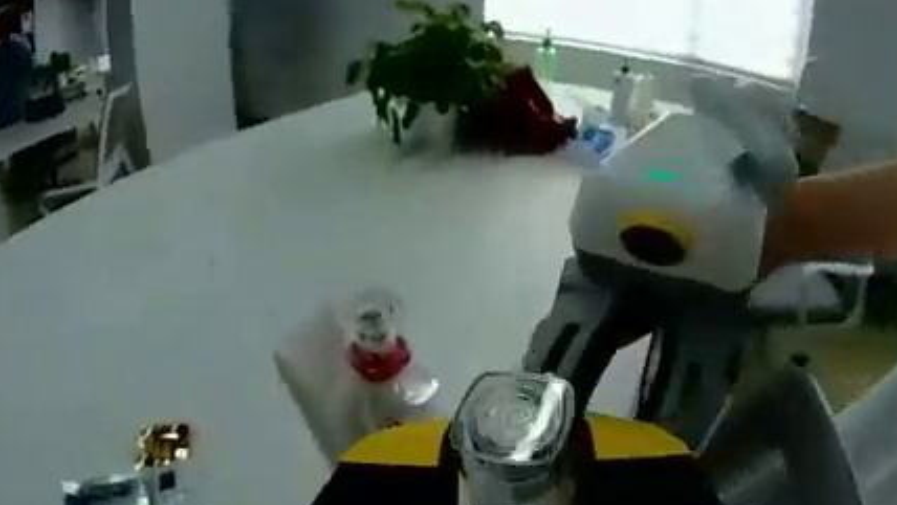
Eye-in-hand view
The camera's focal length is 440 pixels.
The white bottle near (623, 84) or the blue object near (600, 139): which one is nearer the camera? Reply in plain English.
Between the white bottle near (623, 84) and the blue object near (600, 139), the lens is nearest to the blue object.

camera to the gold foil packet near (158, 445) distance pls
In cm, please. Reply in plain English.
The gold foil packet near (158, 445) appears at a camera distance of 29.8 centimetres.

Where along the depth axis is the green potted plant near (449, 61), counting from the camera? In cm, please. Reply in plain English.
The green potted plant near (449, 61) has a depth from the camera of 91.8 centimetres.

